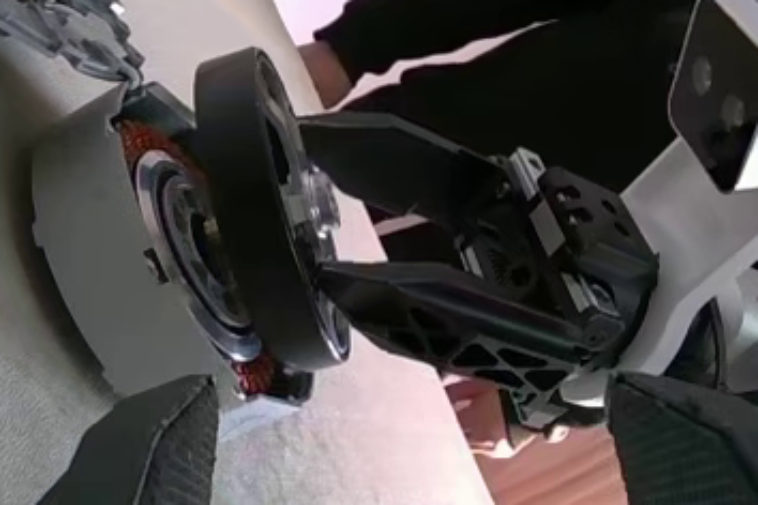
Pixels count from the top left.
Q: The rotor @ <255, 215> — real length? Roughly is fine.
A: 3 inches.
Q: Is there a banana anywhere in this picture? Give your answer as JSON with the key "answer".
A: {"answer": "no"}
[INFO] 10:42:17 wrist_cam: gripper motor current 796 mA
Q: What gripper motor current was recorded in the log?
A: 796 mA
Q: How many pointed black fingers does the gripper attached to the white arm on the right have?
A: Two fingers
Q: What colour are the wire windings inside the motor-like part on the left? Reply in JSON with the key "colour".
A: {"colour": "copper red"}
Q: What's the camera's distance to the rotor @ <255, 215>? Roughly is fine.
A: 8 inches.
